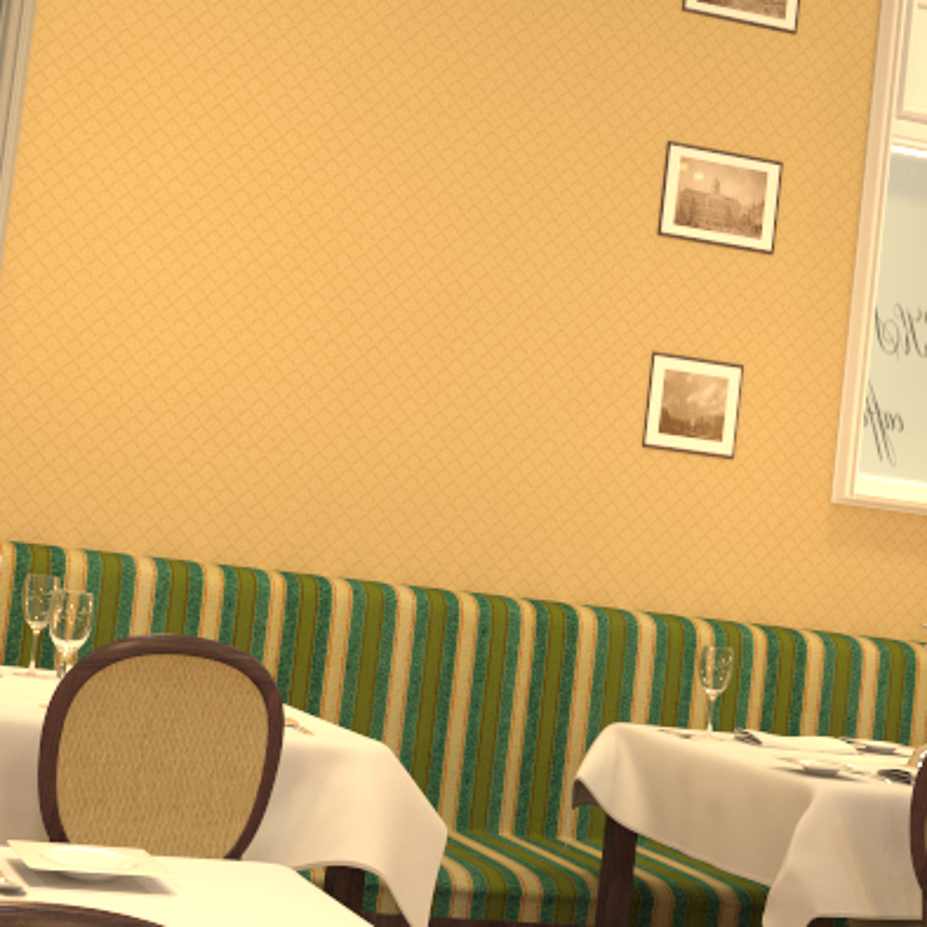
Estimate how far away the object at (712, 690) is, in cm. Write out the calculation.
Edge pixels: (718, 645), (710, 735)
Physical span ≈ 22.5 cm
Apparent span = √((718 - 710)² + (735 - 645)²) = 90 px
Focal length ≈ 2090 px
Distance = focal length × physical span / apparent span = 2090 × 22.5 / 90 = 522.5 cm
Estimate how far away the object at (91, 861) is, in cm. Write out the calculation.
Edge pixels: (14, 855), (157, 865)
Physical span ≈ 15.9 cm
Apparent span = √((157 - 14)² + (865 - 855)²) = 143 px
Distance = focal length × physical span / apparent span = 2090 × 15.9 / 143 = 232.4 cm
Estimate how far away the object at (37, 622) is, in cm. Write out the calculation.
Edge pixels: (57, 578), (27, 674)
Physical span ≈ 22.7 cm
Apparent span = √((57 - 27)² + (674 - 578)²) = 101 px
Distance = focal length × physical span / apparent span = 2090 × 22.7 / 101 = 469.7 cm
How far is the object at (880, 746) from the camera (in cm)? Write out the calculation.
Edge pixels: (847, 744), (914, 751)
Physical span ≈ 17.7 cm
Apparent span = √((914 - 847)² + (751 - 744)²) = 67 px
Distance = focal length × physical span / apparent span = 2090 × 17.7 / 67 = 552.1 cm
